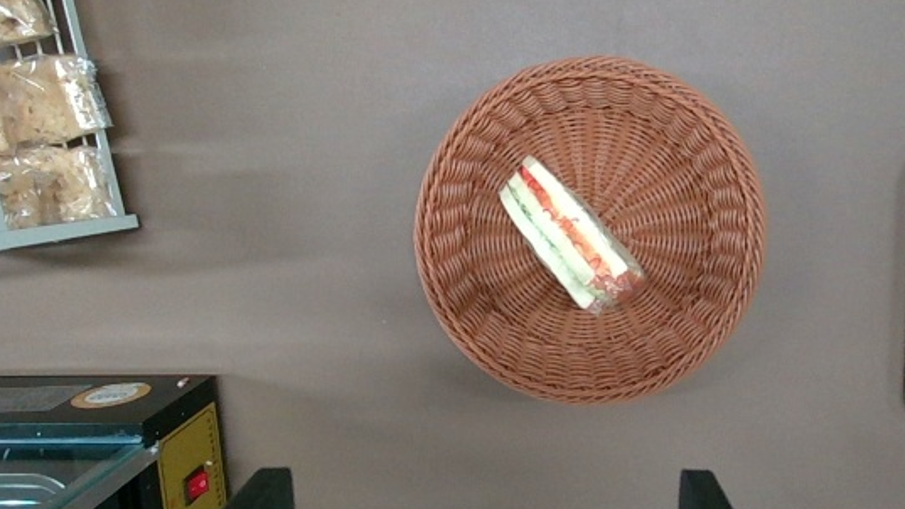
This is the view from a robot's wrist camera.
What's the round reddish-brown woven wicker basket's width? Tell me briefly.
It's about 11.5 inches across.
